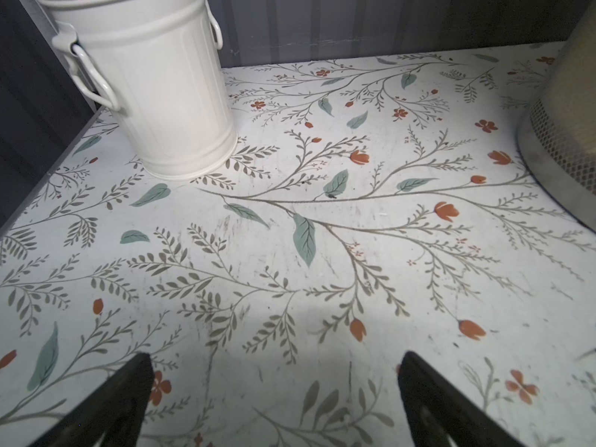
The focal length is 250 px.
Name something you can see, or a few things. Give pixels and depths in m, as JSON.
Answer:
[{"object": "white pen cup", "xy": [157, 97], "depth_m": 0.153}]

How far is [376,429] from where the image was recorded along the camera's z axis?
11.3 centimetres

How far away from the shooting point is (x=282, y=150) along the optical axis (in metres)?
0.22

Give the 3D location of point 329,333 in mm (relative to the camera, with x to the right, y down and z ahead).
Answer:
(16, 55, 136)

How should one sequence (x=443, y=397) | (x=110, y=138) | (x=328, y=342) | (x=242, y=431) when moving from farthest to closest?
(x=110, y=138), (x=328, y=342), (x=242, y=431), (x=443, y=397)

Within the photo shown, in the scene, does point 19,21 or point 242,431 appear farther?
point 19,21

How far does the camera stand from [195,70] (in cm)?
15.8

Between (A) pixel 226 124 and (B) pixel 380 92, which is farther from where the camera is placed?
(B) pixel 380 92

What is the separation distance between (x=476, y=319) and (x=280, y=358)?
10.4 cm

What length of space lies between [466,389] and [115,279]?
7.95 inches

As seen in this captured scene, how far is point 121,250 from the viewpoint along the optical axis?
166 millimetres

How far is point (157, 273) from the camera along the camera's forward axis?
155 mm

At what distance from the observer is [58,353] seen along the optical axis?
0.13m

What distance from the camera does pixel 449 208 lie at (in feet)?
0.60

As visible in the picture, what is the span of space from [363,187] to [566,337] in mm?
128

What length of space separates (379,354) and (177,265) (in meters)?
0.13

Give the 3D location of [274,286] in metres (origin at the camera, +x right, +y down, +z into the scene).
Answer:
(-0.015, 0.036, 0.151)

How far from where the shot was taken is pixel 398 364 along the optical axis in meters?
0.13
